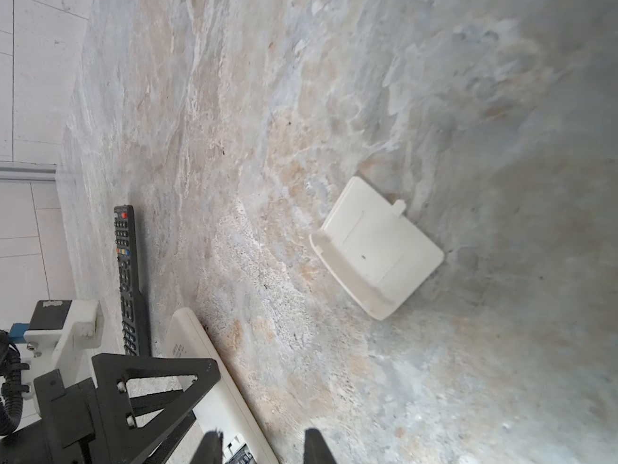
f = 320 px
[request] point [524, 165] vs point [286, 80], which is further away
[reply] Point [286, 80] is more distant.
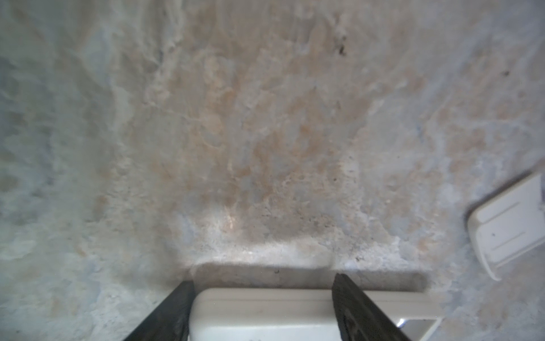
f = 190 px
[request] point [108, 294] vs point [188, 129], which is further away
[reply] Point [108, 294] is more distant.
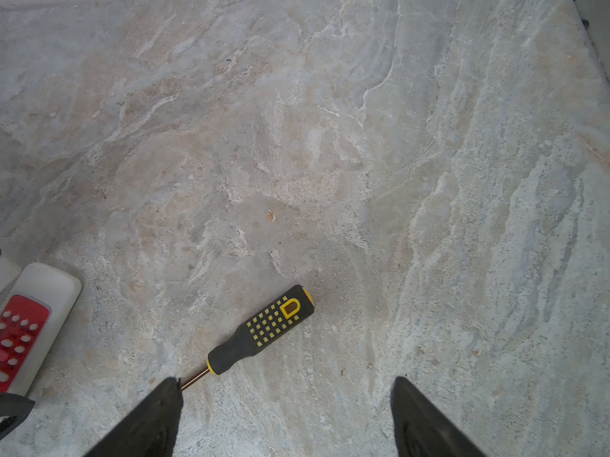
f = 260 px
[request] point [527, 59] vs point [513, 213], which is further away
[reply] Point [527, 59] is more distant.
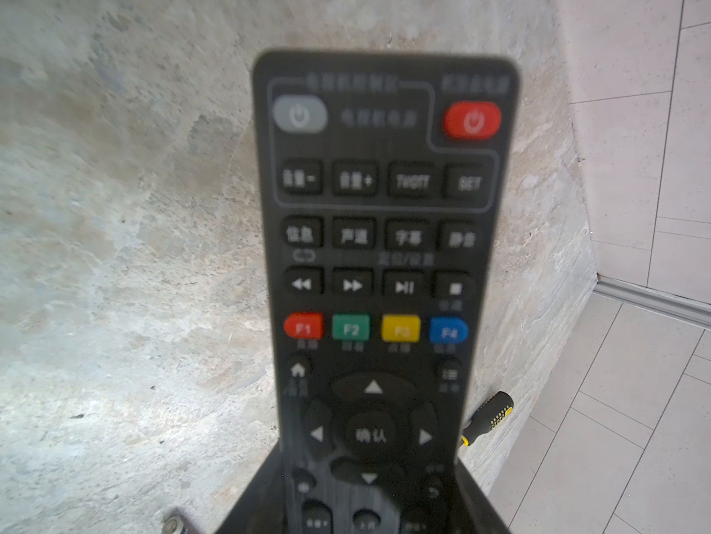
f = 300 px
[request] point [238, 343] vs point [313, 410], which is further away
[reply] Point [238, 343] is more distant.
